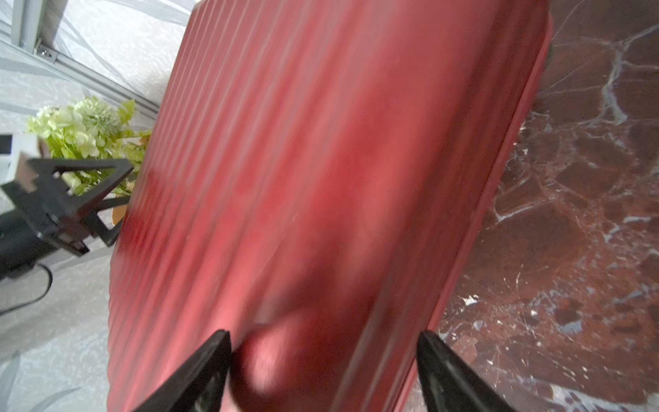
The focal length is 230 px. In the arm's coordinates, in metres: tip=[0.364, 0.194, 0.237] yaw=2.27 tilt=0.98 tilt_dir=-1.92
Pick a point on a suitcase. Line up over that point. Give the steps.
Suitcase: at (342, 116)
Spot straight below the gripper: (323, 339)
Offset right in the image ~ 0.025 m
Offset up in the image ~ 0.077 m
Image right, in the arm's axes = (cos(yaw), sin(yaw)) = (cos(2.27), sin(2.27)) = (-0.644, 0.765)
Image up, in the arm's axes = (-sin(yaw), cos(yaw)) = (-0.765, -0.644)
Move = offset right * image right + offset up * image up = 0.025 * (-0.644, 0.765) + 0.077 * (-0.765, -0.644) = (-0.075, -0.030) m
Goal = tip + move = (0.364, 0.194) + (-0.075, -0.030) = (0.289, 0.164) m
Length of the move = sqrt((-0.075)**2 + (-0.030)**2) = 0.081 m
Lined up already (within 0.02 m)? 0.081 >= 0.02, so no
